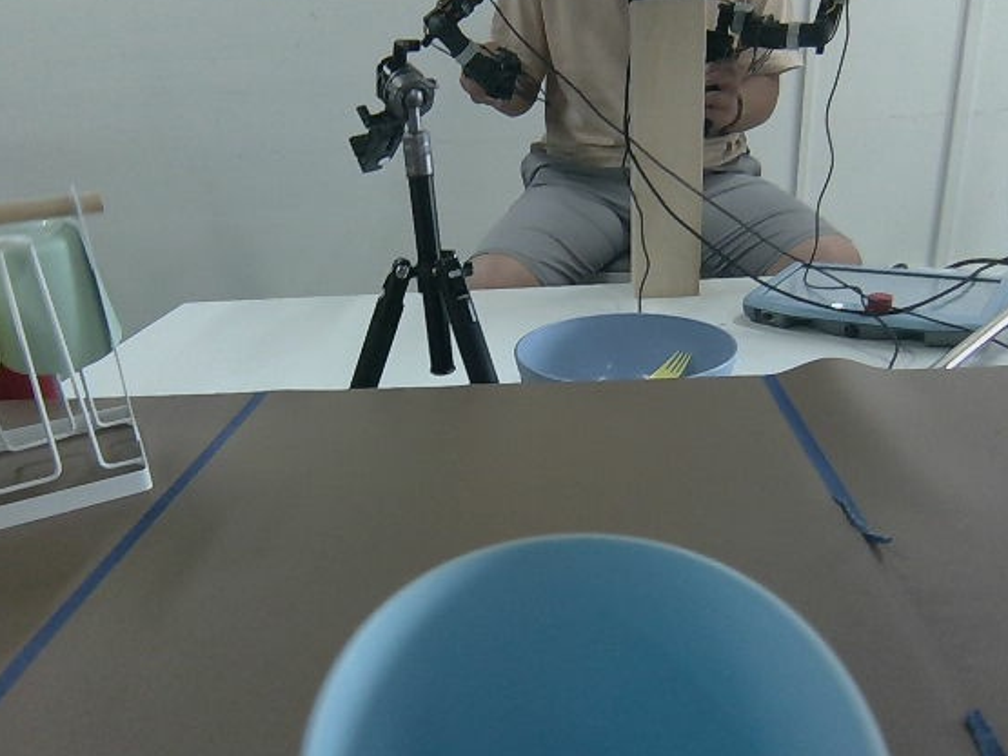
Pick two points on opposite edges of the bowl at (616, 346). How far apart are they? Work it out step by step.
Physical span ≈ 19.8 cm
Opposite edges: (514, 350), (734, 341)
Span in the image = √((734 − 514)² + (350 − 341)²) = 220 px
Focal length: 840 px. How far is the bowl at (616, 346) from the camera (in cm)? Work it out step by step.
Depth = focal length × physical span ÷ span in the image = 840 × 19.8 ÷ 220 = 75.6 cm
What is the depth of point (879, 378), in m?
0.625
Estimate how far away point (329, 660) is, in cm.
37.4
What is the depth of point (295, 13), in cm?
227.9
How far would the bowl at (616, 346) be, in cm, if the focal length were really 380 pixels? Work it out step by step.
Depth = focal length × physical span ÷ span in the image = 380 × 19.8 ÷ 220 = 34.2 cm
